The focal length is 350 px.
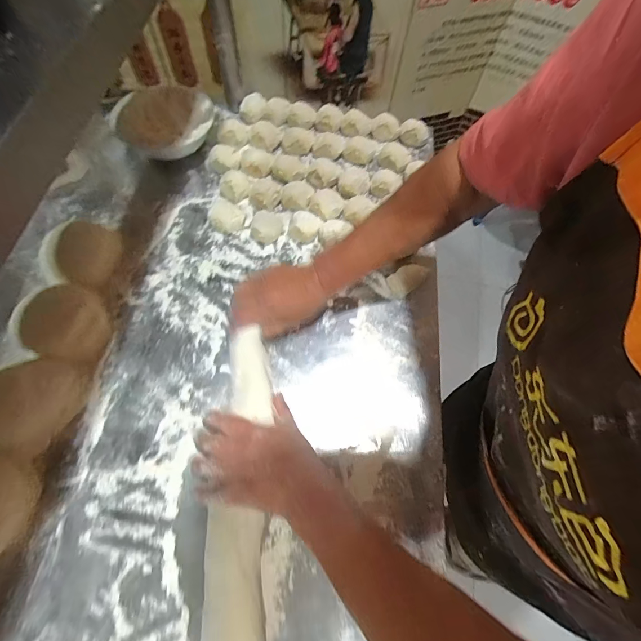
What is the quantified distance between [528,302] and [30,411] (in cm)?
51.6

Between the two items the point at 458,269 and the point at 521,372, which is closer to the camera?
the point at 521,372

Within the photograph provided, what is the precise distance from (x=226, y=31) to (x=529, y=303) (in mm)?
1226

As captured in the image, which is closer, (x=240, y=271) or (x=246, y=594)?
(x=246, y=594)

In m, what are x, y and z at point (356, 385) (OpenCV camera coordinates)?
(0.050, 0.089, 0.475)

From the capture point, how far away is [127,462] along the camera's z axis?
40.0 cm

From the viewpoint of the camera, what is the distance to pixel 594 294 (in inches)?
7.58

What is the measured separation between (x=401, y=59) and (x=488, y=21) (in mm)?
254

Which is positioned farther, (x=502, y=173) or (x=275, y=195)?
(x=275, y=195)

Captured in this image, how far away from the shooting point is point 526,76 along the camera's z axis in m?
1.143

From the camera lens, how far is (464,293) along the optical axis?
5.007 feet

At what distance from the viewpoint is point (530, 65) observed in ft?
3.623

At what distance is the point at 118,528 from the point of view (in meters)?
0.373

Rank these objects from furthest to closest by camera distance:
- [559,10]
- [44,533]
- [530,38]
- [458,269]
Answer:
1. [458,269]
2. [530,38]
3. [559,10]
4. [44,533]

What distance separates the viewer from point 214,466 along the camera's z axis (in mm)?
367

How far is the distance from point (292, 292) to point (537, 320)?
10.34 inches

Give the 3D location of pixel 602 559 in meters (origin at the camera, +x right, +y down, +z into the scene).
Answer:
(0.150, 0.127, 0.184)

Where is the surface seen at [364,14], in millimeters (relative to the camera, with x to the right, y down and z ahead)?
(117, -822, 934)

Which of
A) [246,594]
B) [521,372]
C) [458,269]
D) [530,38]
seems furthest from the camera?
[458,269]

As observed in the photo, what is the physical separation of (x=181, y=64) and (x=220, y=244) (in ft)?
2.408

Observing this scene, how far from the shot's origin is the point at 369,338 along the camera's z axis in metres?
0.487

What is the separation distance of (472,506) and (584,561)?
37.2 cm

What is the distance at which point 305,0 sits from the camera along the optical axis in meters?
0.876
